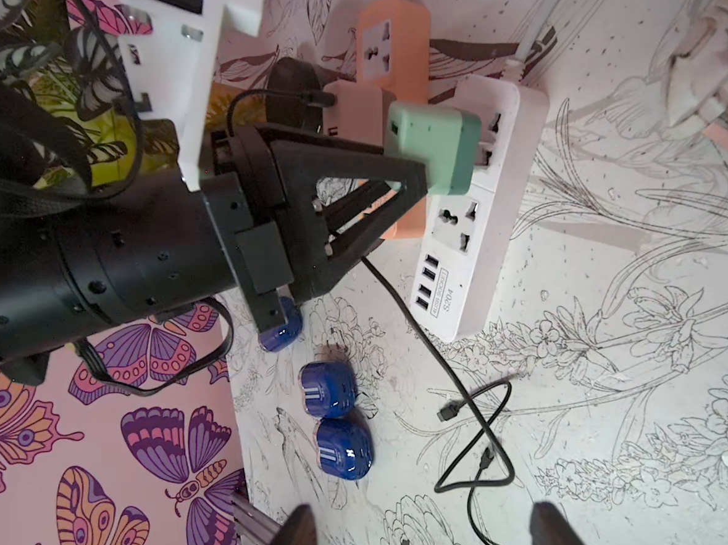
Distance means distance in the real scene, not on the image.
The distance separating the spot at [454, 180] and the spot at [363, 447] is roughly 29 centimetres.
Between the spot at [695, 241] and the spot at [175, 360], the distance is 81 centimetres.
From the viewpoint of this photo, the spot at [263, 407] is 64 centimetres away.
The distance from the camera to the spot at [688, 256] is 19 centimetres.
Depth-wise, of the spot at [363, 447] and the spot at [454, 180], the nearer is the spot at [454, 180].
